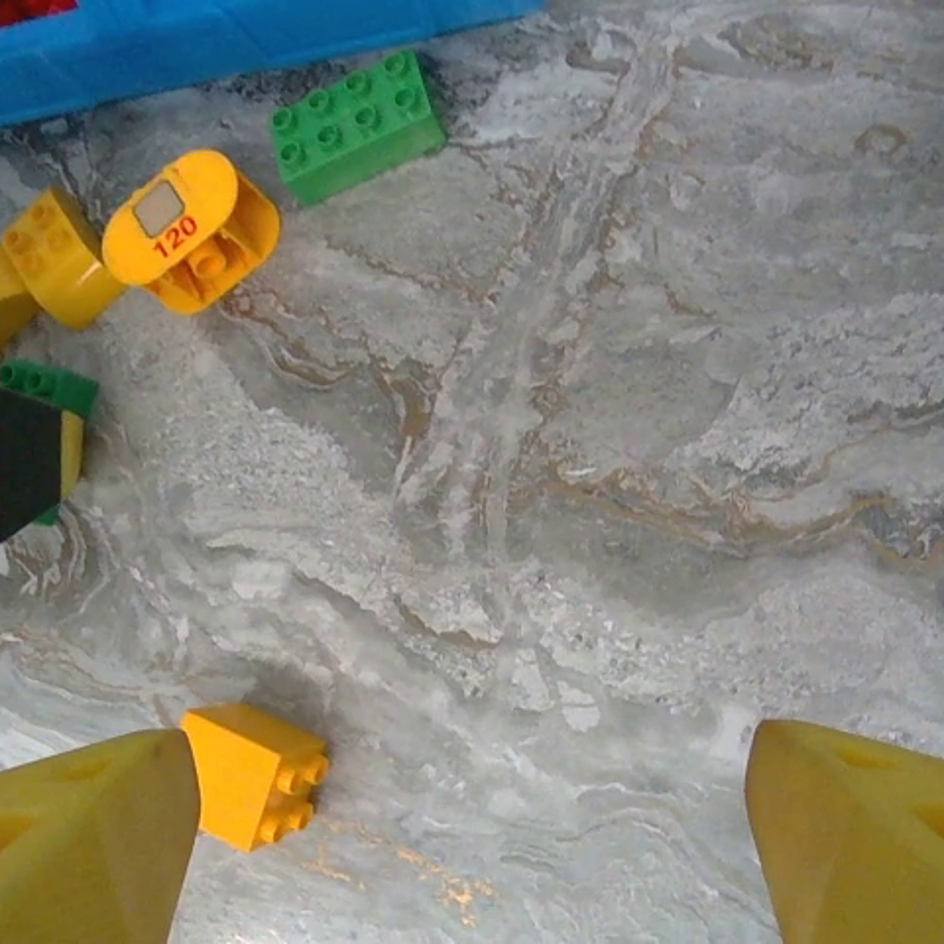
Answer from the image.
**Question:** Discarding the one that sits higher in the picture, which of the orange brick at (256, 775) or the long green brick at (356, 126) is kept?
1: the long green brick
2: the orange brick
**Answer:** 2

**Question:** Compared with the orange brick at (256, 775), does the long green brick at (356, 126) have more room between it and the photo's bottom edge?
1: yes
2: no
**Answer:** 1

